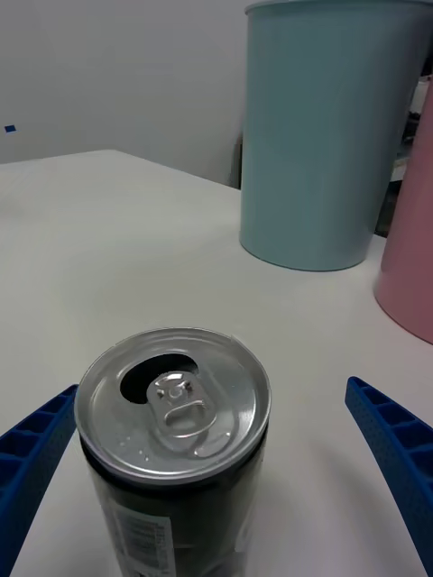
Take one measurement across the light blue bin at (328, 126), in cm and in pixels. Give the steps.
Physical span ~ 14.4 cm
Opposite edges: (244, 132), (402, 136)
Span in pixels = sqrt((402 - 244)**2 + (136 - 132)**2) = 158 px
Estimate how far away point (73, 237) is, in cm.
42.7
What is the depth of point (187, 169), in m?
1.660
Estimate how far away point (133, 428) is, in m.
0.087
